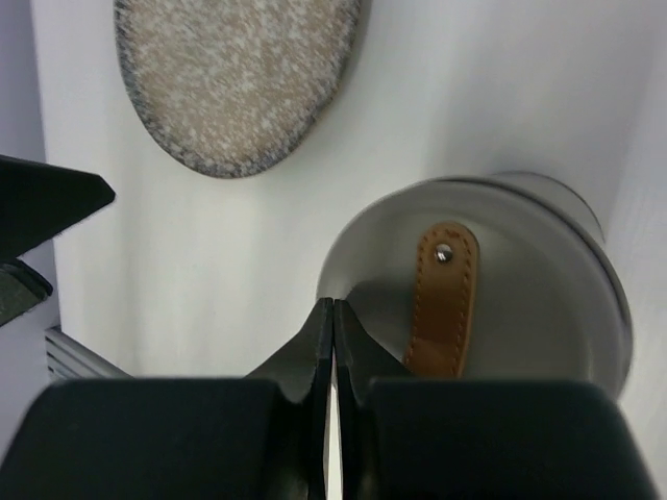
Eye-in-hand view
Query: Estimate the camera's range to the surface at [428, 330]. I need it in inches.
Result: 5.1 in
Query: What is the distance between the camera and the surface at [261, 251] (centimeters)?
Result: 39.0 cm
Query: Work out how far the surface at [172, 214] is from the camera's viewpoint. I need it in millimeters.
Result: 446 mm
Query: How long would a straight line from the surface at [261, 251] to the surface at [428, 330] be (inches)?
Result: 11.0 in
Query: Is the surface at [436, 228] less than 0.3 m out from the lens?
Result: Yes
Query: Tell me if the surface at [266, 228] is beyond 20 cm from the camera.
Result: Yes
